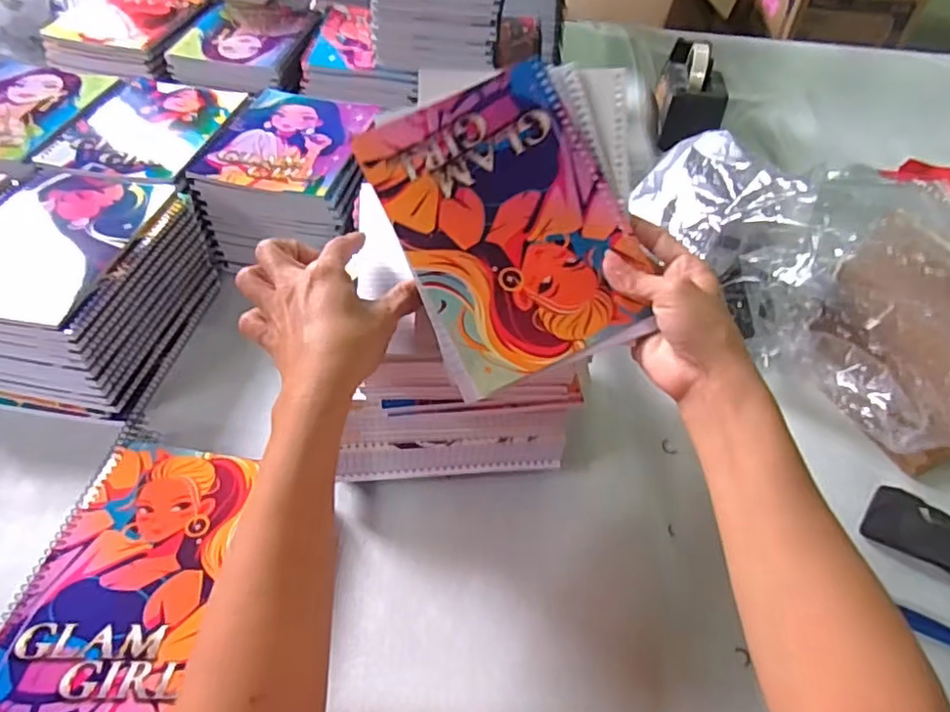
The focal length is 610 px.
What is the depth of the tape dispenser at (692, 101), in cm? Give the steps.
Endpoints: (681, 38), (685, 139)
Actual span: about 15.0 cm
Apparent span = sqrt((685 - 681)^2 + (139 - 38)^2) = 101 px
Distance from the camera = focal length * actual span / apparent span = 610 * 15.0 / 101 = 90.6 cm
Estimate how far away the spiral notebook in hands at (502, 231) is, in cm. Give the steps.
Endpoints: (476, 84), (584, 356)
Actual span: about 19.4 cm
Apparent span = sqrt((584 - 476)^2 + (356 - 84)^2) = 293 px
Distance from the camera = focal length * actual span / apparent span = 610 * 19.4 / 293 = 40.4 cm
